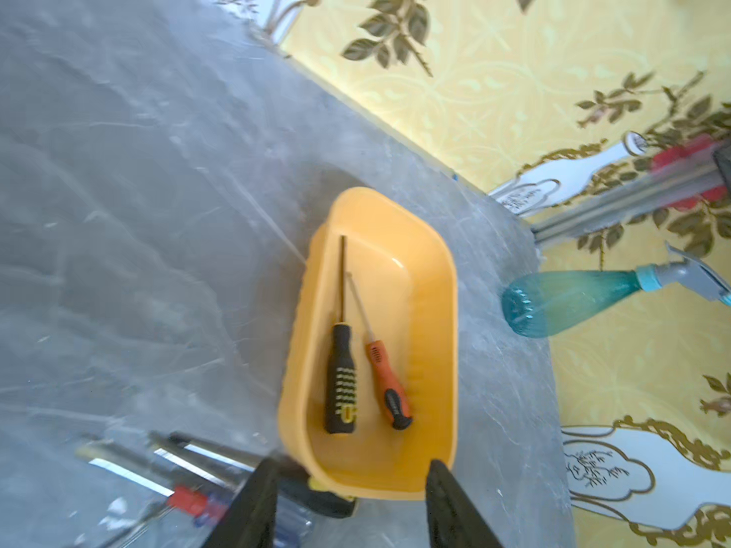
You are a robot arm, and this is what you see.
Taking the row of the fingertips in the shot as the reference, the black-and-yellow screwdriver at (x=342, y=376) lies above it.
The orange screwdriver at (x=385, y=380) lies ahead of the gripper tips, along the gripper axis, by 19.7 cm.
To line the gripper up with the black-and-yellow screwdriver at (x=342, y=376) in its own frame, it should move 0.4 cm left and 11.0 cm down.
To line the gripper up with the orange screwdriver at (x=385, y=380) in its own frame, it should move 3.9 cm right and 13.8 cm down.
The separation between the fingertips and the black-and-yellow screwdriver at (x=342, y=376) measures 20.2 cm.
